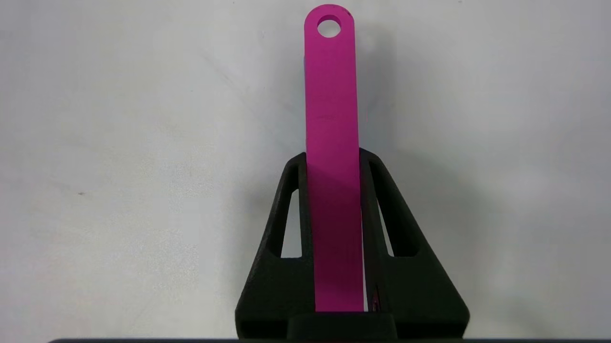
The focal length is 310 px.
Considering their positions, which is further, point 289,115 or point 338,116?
point 289,115

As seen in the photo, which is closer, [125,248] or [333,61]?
[333,61]

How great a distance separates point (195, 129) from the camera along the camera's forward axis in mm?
144

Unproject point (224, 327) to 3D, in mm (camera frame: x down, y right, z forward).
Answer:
(66, -36, 135)

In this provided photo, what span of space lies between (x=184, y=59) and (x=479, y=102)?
0.139 metres

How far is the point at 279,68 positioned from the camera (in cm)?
14.6

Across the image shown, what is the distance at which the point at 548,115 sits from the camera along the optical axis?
5.51 inches

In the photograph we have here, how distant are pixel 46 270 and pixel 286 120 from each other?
0.128 meters

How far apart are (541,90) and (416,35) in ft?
0.204

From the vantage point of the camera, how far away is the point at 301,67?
14.5 cm

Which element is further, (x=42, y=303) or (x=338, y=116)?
(x=42, y=303)

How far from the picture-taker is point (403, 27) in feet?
0.479

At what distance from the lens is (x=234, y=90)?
145 millimetres

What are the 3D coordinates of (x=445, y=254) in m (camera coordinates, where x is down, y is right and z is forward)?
(0.035, 0.060, 0.135)

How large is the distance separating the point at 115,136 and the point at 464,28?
17.2 centimetres

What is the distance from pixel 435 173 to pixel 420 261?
0.222 feet

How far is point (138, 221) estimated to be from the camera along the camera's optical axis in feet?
0.461

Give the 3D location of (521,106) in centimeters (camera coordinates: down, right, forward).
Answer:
(-3.1, 9.8, 14.1)

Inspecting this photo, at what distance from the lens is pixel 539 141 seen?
13.9 centimetres

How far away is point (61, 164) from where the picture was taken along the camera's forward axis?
0.144m

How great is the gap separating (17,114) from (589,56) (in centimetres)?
27.0
